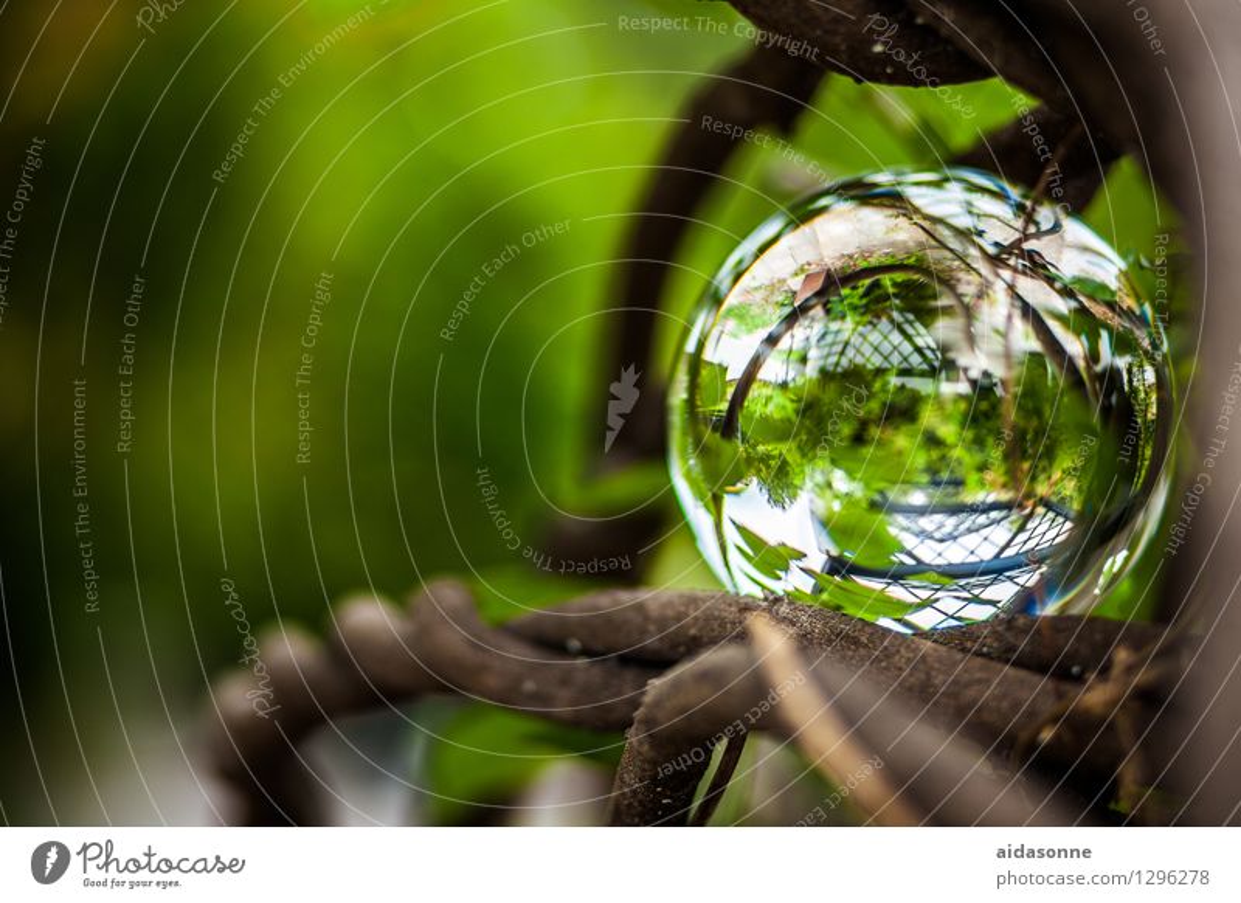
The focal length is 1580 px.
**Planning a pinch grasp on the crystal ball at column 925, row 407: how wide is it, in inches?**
3.1 inches

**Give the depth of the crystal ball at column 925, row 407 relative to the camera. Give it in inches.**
9.5 inches

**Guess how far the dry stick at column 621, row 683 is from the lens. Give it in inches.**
10.7 inches

